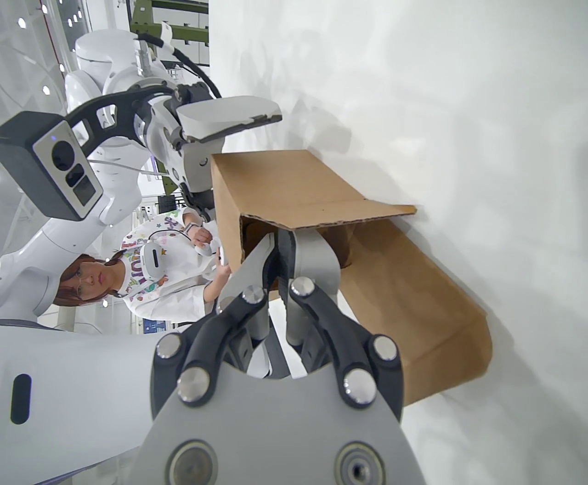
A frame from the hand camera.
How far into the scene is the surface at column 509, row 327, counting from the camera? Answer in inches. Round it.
3 in.
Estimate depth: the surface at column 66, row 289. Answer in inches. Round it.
27 in.
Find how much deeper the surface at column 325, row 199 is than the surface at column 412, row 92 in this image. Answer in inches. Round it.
1 in.
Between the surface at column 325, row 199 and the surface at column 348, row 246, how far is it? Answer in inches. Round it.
2 in.
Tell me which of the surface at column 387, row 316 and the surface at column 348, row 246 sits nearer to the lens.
The surface at column 387, row 316.
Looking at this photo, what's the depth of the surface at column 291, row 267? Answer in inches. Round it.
4 in.
